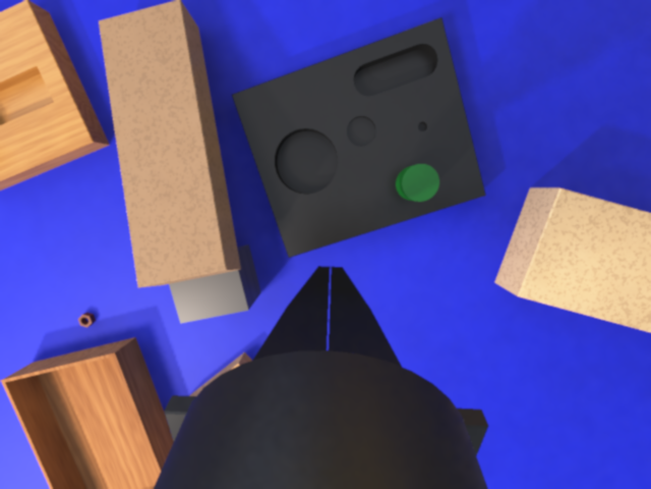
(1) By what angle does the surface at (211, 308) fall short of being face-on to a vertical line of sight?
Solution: 0°
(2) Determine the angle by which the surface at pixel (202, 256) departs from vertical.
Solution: 76°
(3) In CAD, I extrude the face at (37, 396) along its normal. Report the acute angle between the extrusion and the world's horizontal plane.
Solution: 0°
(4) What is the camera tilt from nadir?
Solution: 10°
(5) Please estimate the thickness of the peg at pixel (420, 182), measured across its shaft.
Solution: 1 inch
